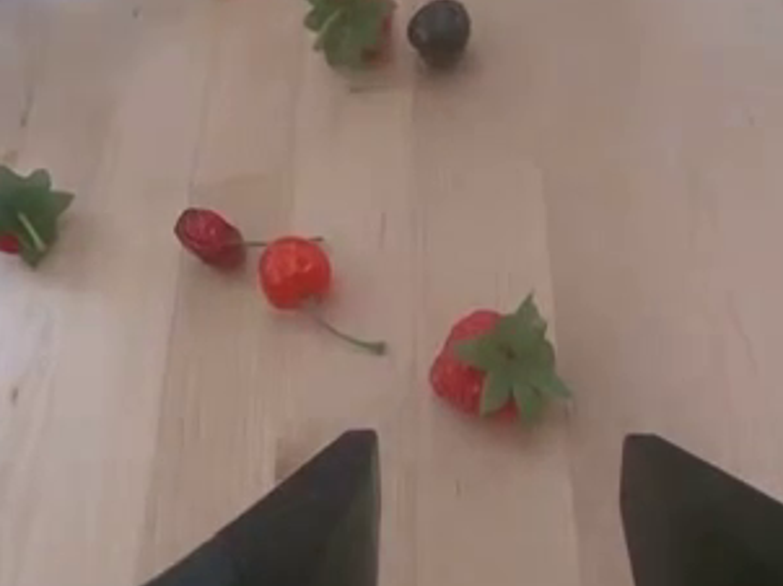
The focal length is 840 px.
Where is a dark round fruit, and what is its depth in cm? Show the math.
Location: (442, 29)
Edge pixels: (420, 10), (464, 54)
Span in pixels = √((464 − 420)² + (54 − 10)²) = 62 px
Real span ≈ 2.3 cm
Distance = focal length × real span ÷ span in pixels = 840 × 2.3 ÷ 62 = 31.2 cm
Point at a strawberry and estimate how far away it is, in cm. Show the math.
Location: (493, 379)
Edge pixels: (433, 391), (553, 349)
Span in pixels = √((553 − 433)² + (391 − 349)²) = 127 px
Real span ≈ 3.8 cm
Distance = focal length × real span ÷ span in pixels = 840 × 3.8 ÷ 127 = 25.1 cm
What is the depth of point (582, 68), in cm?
31.0
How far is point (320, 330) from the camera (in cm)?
29.1
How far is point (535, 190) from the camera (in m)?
0.29
